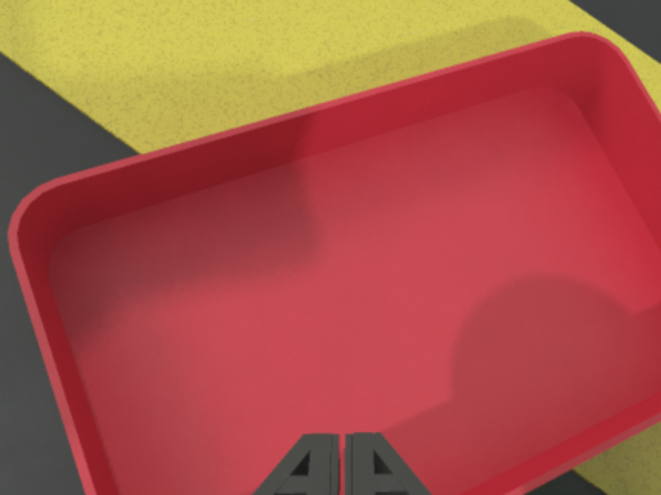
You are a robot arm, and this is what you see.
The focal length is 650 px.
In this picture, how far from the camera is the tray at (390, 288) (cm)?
26.1 centimeters

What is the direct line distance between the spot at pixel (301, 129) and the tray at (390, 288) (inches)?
2.8 inches

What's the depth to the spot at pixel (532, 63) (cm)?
27.8 centimeters

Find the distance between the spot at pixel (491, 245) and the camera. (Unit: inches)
10.8 inches

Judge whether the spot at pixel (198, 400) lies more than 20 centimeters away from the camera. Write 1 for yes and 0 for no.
1

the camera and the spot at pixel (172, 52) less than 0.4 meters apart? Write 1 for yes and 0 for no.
1

